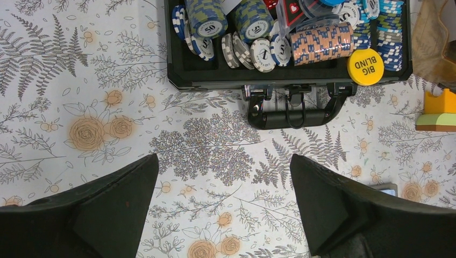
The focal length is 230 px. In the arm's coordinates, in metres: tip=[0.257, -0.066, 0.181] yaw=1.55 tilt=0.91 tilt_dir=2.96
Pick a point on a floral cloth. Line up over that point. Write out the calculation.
Floral cloth: pixel (95, 111)
Going straight down, the gripper lands at: (202, 147)
Offset right in the picture ≈ -0.135 m
Offset up in the picture ≈ 0.046 m
Picture right, in the arm's axes = (cos(yaw), sin(yaw)) = (cos(1.55), sin(1.55)) = (0.021, 1.000)
Picture up, in the arm's axes = (-sin(yaw), cos(yaw)) = (-1.000, 0.021)
Move = offset right × picture right + offset up × picture up = -0.135 × (0.021, 1.000) + 0.046 × (-1.000, 0.021) = (-0.049, -0.134) m
New position = tip + move = (0.257, -0.066) + (-0.049, -0.134) = (0.208, -0.200) m
Length of the move = √((-0.049)² + (-0.134)²) = 0.143 m
Lined up before moving (within 0.02 m)? 0.143 ≥ 0.02, so no
